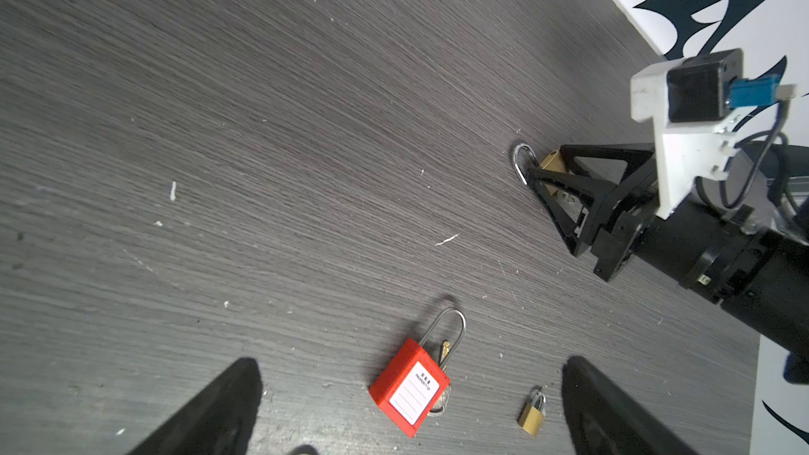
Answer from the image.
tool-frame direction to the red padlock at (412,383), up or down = down
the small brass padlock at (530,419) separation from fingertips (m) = 0.258
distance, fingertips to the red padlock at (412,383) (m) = 0.141
